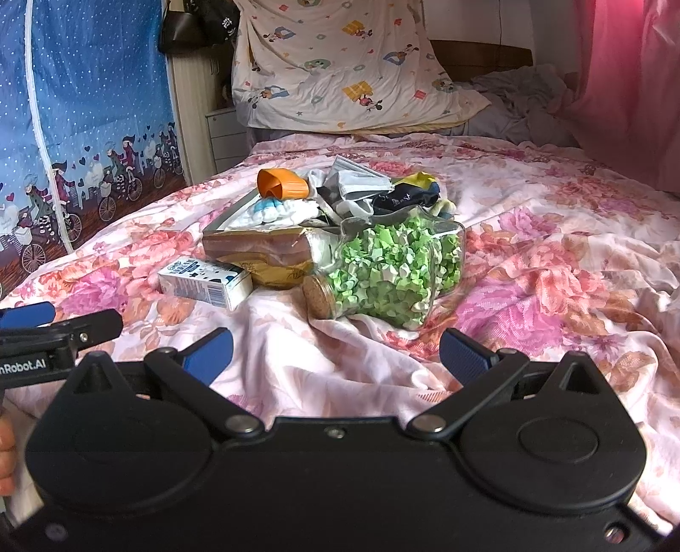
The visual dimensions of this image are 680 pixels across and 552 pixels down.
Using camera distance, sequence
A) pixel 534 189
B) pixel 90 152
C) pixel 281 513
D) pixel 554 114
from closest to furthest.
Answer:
1. pixel 281 513
2. pixel 534 189
3. pixel 90 152
4. pixel 554 114

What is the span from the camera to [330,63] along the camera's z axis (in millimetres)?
1324

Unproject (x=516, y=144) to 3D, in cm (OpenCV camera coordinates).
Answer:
(67.3, -49.9, 103.6)

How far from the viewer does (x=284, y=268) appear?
317 millimetres

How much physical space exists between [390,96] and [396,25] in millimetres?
572

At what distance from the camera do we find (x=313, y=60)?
135.3 cm

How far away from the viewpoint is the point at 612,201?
540mm

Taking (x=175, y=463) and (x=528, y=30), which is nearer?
(x=175, y=463)

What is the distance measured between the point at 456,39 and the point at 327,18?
80.1 cm

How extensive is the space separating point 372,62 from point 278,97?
18.69 inches

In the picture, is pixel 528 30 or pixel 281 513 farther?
pixel 528 30

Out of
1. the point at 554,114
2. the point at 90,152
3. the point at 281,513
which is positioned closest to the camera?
the point at 281,513

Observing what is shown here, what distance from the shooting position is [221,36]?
4.221ft

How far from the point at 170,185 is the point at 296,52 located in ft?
3.086

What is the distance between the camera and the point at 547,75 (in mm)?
1163

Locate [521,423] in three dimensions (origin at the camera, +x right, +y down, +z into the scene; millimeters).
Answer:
(37, 32, 53)

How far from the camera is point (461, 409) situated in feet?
0.202

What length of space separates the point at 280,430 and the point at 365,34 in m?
1.789

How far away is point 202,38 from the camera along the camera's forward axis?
123.2cm

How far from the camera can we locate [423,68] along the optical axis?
116.0 cm

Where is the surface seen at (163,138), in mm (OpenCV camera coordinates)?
(-841, -617, 1201)

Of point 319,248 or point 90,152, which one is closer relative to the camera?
point 319,248

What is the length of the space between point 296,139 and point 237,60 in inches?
25.09
